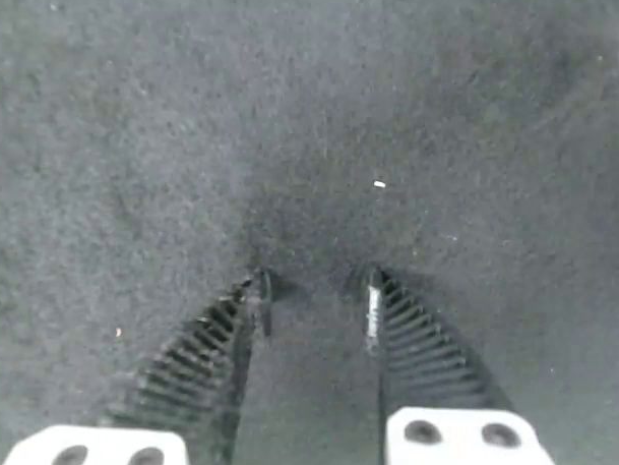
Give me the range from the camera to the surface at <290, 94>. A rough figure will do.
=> 102 millimeters
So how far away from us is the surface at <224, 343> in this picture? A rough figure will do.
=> 97 millimeters
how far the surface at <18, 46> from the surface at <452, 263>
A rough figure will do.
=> 112 millimeters
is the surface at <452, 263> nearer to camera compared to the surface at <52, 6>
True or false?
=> False
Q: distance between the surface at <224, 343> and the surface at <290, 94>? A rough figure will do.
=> 56 millimeters
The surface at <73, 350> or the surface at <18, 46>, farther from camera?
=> The surface at <73, 350>
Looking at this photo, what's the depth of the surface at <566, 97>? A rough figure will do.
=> 107 millimeters
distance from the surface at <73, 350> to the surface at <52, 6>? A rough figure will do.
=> 83 millimeters
